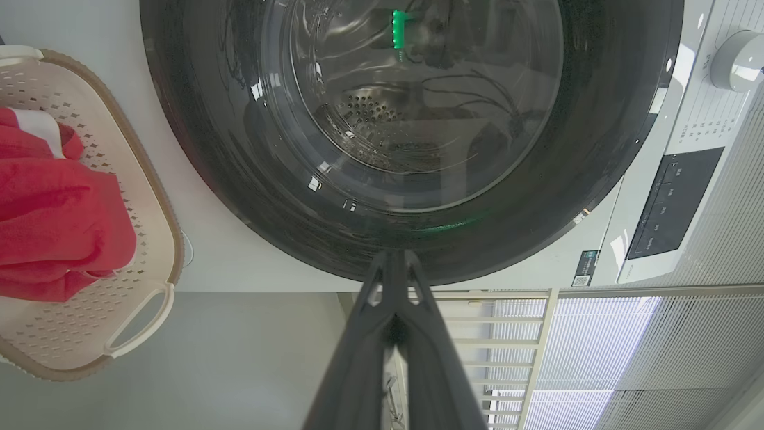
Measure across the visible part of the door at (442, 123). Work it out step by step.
Real span ≈ 46.2 cm
Opposite edges: (169, 123), (644, 123)
Apparent span = 644 − 169 = 475 px
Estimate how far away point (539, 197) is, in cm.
37.1
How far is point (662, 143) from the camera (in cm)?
37.5
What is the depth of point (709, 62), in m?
0.33
